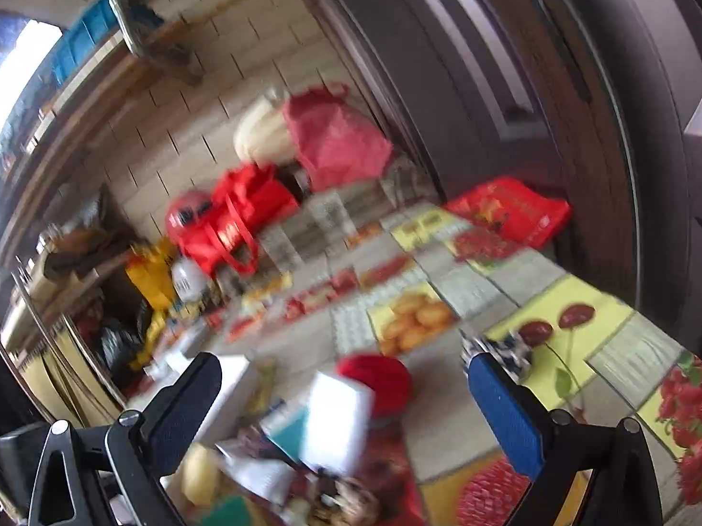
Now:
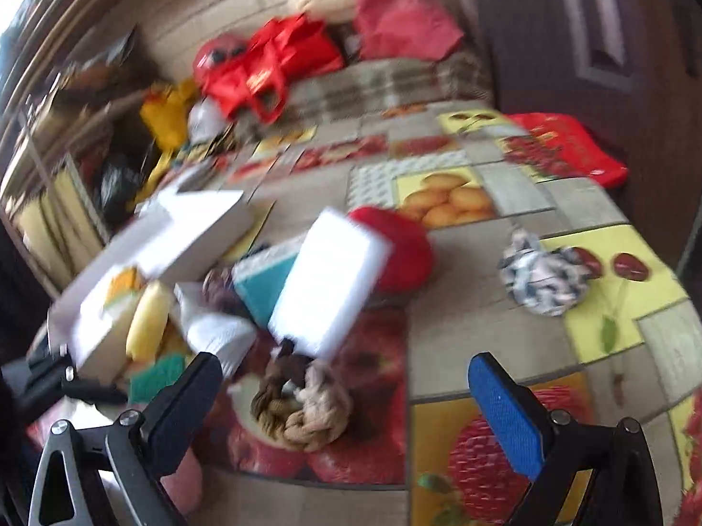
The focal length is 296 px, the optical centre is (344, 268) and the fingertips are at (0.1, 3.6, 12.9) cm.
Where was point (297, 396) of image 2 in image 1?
[335, 503]
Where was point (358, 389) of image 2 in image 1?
[379, 489]
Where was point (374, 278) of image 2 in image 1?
[369, 411]
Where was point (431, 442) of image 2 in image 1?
[442, 507]
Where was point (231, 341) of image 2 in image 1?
[277, 480]
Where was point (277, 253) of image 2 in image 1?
[293, 410]
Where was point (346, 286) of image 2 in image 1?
[350, 425]
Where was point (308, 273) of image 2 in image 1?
[320, 421]
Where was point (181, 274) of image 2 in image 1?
[217, 435]
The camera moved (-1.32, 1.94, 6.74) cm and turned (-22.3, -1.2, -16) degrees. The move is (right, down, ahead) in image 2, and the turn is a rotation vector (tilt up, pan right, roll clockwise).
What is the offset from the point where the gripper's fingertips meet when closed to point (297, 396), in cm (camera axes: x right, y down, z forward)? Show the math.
Match in image 1: (335, 503)
Lens distortion: too large to triangulate
Estimated depth ≈ 13.6 cm
Right of the camera ≈ -2.4 cm
Down from the camera ≈ 6.4 cm
From the fingertips = (right, down, depth) - fingertips = (-2.4, 6.4, 13.6) - (0.1, 3.6, 12.9) = (-2.5, 2.8, 0.7) cm
Between the fingers? no
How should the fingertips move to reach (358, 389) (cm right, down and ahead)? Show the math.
Match in image 1: (379, 489)
Lens distortion: too large to triangulate
Estimated depth ≈ 16.0 cm
Right of the camera ≈ 0.8 cm
Down from the camera ≈ 7.0 cm
From the fingertips = (right, down, depth) - fingertips = (0.8, 7.0, 16.0) - (0.1, 3.6, 12.9) = (0.7, 3.4, 3.1) cm
Between the fingers? no
